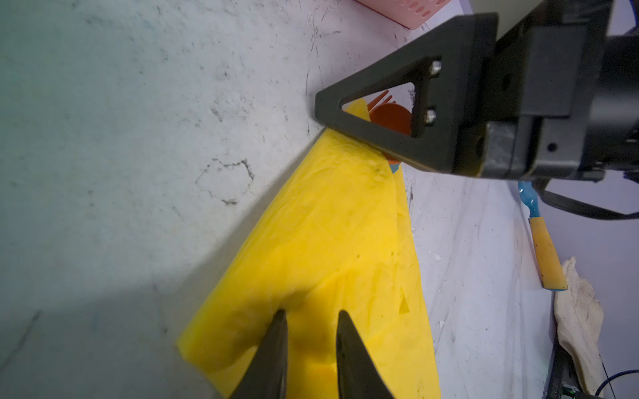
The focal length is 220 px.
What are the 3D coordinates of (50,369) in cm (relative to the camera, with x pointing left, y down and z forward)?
(7.2, 4.5, 6.2)

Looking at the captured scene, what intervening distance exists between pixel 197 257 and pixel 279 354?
4.5 cm

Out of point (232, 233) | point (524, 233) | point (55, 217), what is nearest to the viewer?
point (55, 217)

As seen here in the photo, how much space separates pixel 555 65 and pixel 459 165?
42mm

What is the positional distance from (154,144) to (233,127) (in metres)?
0.033

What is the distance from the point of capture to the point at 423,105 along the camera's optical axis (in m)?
0.116

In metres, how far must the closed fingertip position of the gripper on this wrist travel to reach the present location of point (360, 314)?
0.041

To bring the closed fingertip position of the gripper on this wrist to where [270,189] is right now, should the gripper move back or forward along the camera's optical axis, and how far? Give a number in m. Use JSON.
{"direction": "forward", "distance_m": 0.018}

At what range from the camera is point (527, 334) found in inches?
10.17

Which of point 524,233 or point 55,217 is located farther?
point 524,233

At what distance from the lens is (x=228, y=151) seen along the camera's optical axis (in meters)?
0.104

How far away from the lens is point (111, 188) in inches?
3.05

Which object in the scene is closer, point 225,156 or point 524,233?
point 225,156

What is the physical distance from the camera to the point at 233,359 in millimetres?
85

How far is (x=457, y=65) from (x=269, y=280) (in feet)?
0.403

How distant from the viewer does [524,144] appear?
0.080 meters

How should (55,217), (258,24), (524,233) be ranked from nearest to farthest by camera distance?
1. (55,217)
2. (258,24)
3. (524,233)

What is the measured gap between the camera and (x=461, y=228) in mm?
225

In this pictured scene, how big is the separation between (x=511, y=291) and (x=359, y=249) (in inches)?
9.93

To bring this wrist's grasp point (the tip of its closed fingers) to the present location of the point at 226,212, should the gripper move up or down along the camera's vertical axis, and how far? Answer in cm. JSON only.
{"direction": "up", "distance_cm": 4.4}

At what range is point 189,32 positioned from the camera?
4.22 inches

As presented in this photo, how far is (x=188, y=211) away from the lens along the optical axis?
0.294ft

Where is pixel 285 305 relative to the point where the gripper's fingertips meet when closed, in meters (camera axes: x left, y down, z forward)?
(0.012, -0.006, 0.006)

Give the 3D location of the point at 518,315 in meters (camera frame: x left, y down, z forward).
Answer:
(-0.233, 0.126, 0.256)

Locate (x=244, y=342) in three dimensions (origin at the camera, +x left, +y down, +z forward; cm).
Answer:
(2.7, 5.3, 8.7)

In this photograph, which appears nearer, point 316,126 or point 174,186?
point 174,186

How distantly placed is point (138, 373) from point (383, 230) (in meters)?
0.128
